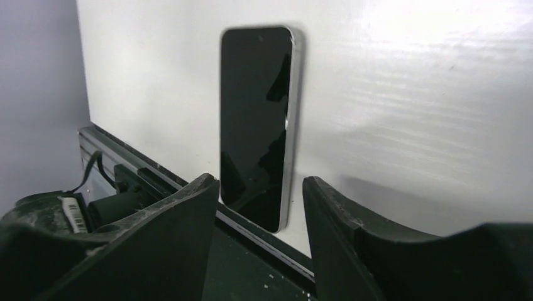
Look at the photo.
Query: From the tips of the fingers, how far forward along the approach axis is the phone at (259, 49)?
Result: 3.4 inches.
